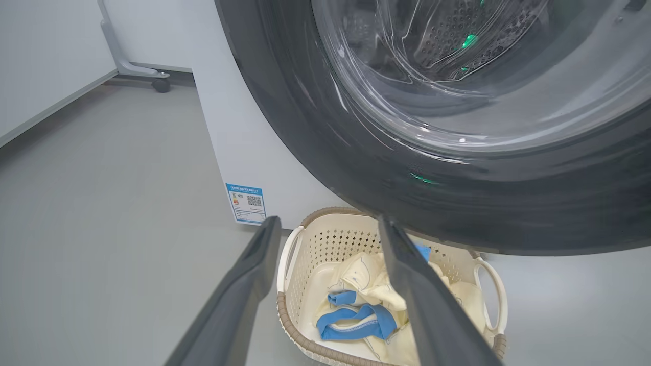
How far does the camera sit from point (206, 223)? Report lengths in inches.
20.1 inches.
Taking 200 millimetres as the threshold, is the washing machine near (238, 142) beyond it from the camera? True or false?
True.
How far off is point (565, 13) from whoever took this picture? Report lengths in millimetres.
227 millimetres.
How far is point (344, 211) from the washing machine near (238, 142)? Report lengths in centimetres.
18.8 centimetres.
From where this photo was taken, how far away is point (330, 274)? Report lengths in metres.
0.438 metres.
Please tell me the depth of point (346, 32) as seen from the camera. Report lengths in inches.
10.2 inches.
